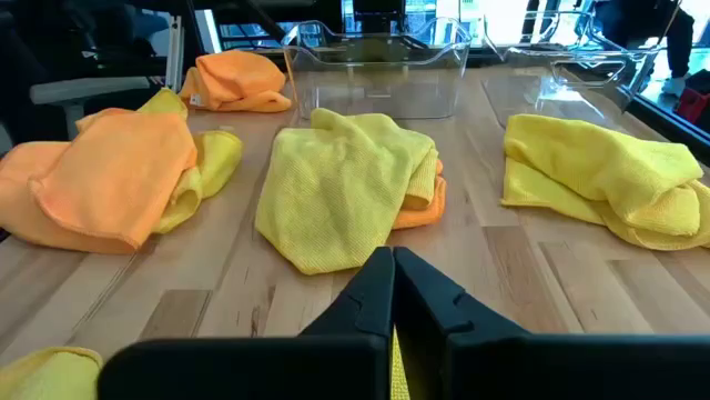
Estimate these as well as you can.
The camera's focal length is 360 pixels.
The depth of the point at [270, 279] is 291 mm.
Measured from the camera, the point at [273, 256] is 313 mm away.
The camera's distance to the point at [255, 198] comes out to 383 mm.
distance from the desk seen at [533, 277] to the point at [169, 137] is roughly 376 mm
